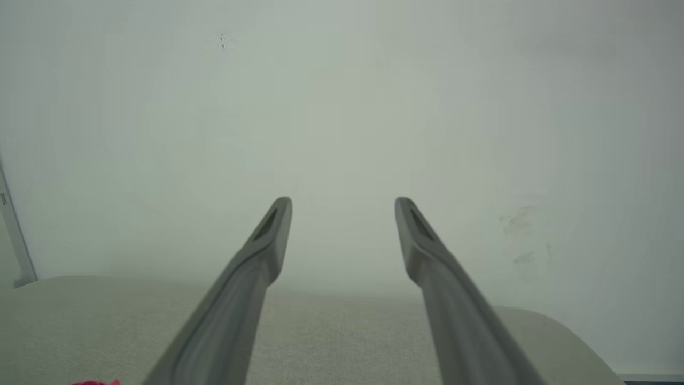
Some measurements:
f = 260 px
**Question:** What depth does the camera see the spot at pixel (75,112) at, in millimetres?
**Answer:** 670 millimetres

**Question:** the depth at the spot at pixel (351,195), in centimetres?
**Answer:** 60.2 centimetres

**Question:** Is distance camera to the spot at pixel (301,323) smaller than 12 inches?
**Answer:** no

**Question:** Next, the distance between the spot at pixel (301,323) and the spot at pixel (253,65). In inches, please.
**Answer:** 20.8 inches

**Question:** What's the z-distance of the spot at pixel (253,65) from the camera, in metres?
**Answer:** 0.574 metres

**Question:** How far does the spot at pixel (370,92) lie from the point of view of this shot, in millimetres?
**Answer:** 547 millimetres

